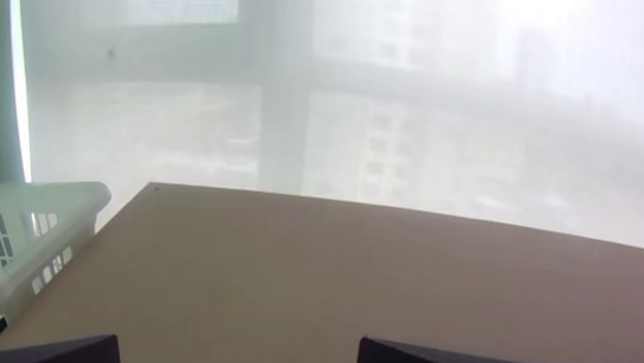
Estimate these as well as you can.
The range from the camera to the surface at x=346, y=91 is 27.4in.
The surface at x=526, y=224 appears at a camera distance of 30.2in.
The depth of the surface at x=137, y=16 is 25.5in.
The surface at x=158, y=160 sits 29.1in from the camera.
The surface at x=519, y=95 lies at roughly 27.0in from the camera.
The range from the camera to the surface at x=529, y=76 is 26.5in.
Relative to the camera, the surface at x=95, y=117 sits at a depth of 28.0in.
